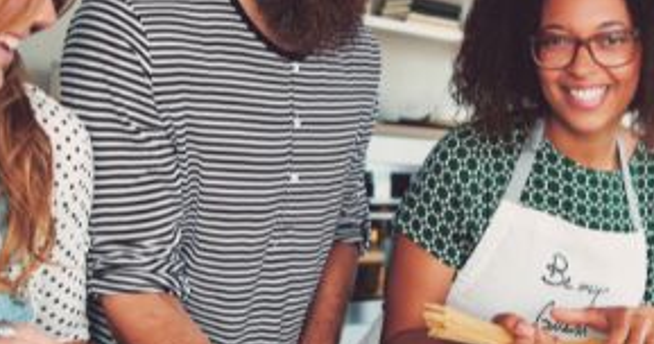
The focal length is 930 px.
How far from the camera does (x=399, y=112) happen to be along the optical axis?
163 inches

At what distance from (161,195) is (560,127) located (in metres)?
0.68

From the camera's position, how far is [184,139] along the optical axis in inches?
53.4

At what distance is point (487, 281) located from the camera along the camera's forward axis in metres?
1.49

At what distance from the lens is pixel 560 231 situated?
1.51 m

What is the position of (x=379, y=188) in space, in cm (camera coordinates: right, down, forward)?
(21, 7, 368)

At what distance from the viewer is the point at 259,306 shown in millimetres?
1481

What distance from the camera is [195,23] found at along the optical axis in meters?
1.37

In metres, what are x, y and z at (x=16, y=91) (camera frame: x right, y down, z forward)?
(-0.37, -0.10, 1.15)

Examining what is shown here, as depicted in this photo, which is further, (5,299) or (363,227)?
(363,227)

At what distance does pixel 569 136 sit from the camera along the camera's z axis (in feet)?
5.10

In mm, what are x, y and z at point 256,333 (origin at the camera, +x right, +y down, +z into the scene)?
(-108, 251, 1486)

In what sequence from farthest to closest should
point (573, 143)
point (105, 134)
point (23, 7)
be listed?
point (573, 143)
point (105, 134)
point (23, 7)

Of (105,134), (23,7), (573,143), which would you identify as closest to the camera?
(23,7)

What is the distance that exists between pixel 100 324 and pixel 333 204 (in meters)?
0.43

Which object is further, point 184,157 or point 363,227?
point 363,227

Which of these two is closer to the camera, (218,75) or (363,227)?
(218,75)

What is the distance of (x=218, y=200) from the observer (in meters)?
1.40

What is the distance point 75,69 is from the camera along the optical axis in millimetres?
1309

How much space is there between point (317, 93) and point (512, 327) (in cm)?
58

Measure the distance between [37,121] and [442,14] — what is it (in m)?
3.00

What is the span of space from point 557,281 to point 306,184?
441mm

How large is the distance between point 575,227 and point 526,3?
42 cm
